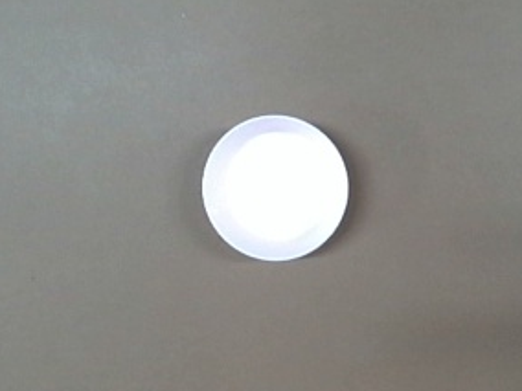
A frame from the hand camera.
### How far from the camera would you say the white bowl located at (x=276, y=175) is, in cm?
61.8cm

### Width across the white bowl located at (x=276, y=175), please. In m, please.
0.124m

